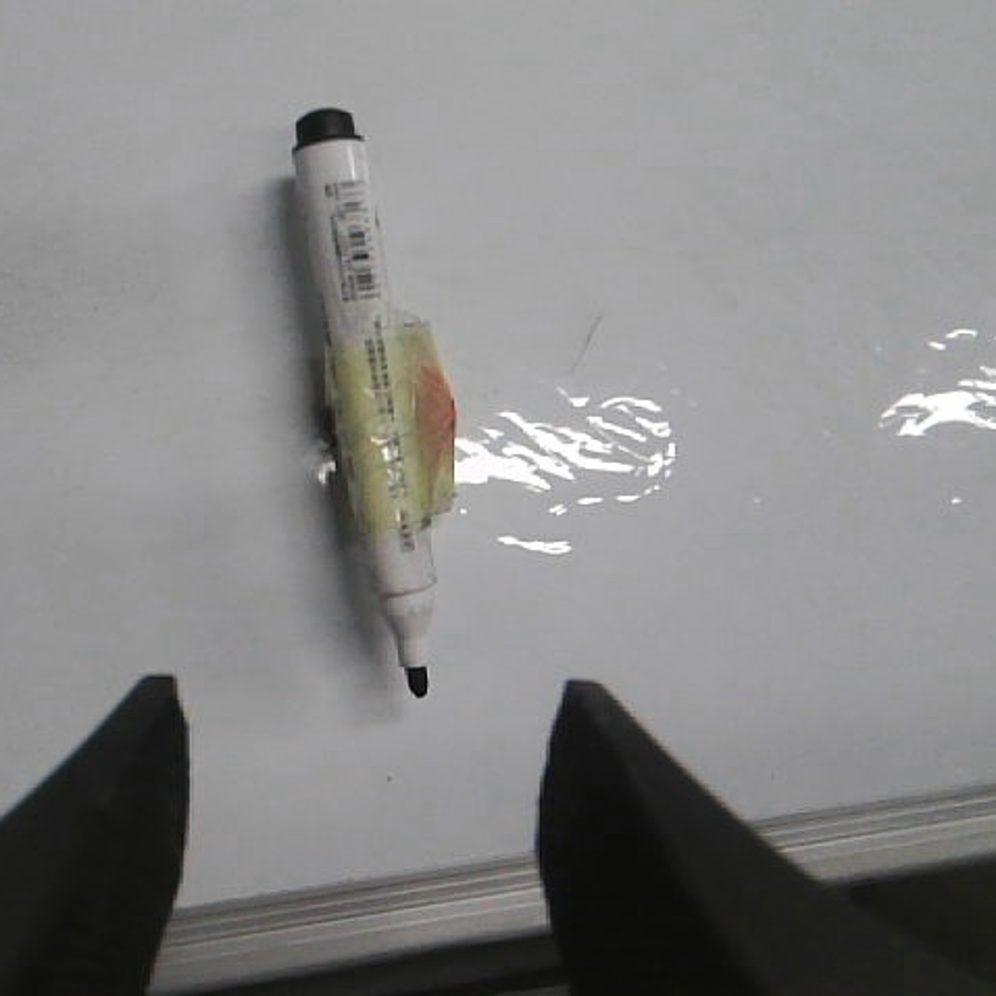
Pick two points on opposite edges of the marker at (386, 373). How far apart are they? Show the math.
Real span ≈ 11.3 cm
Edge pixels: (344, 111), (429, 632)
Span in pixels = sqrt((429 - 344)^2 + (632 - 111)^2) = 528 px
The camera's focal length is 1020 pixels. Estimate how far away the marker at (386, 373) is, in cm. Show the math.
Depth = focal length * real span / span in pixels = 1020 * 11.3 / 528 = 21.8 cm
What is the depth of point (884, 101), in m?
0.249
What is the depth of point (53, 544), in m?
0.238
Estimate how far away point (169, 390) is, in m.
0.237
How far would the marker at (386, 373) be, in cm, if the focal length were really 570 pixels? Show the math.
Depth = focal length * real span / span in pixels = 570 * 11.3 / 528 = 12.2 cm
